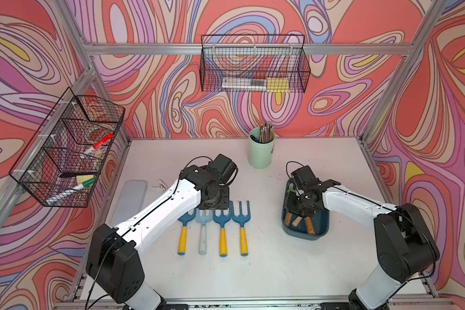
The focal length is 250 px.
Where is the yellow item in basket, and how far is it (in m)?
(282, 83), 0.936 m
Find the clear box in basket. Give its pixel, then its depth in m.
(238, 83), 0.835 m
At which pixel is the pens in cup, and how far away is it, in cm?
(266, 130), 101.1 cm
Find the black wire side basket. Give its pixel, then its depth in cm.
(60, 167), 75.2 cm
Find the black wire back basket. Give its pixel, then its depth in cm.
(250, 63), 98.3 cm
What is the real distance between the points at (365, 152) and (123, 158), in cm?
117.7
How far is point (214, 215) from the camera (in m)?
0.966
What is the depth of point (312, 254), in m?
0.879
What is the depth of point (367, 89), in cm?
106.6
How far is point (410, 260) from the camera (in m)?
0.466
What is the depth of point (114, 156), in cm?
118.6
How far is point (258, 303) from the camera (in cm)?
78.9
